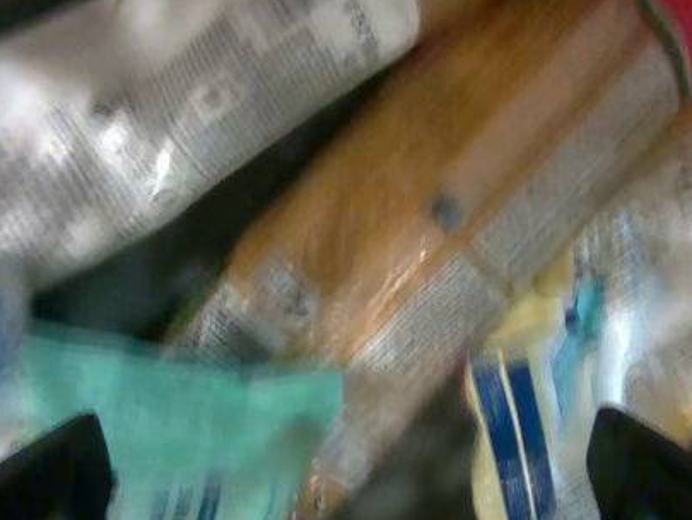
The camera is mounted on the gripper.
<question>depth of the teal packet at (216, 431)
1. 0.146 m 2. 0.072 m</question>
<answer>1. 0.146 m</answer>
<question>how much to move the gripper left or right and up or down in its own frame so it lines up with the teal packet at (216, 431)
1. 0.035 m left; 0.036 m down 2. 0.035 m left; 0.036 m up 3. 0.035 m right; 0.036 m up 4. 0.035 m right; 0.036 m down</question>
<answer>1. 0.035 m left; 0.036 m down</answer>
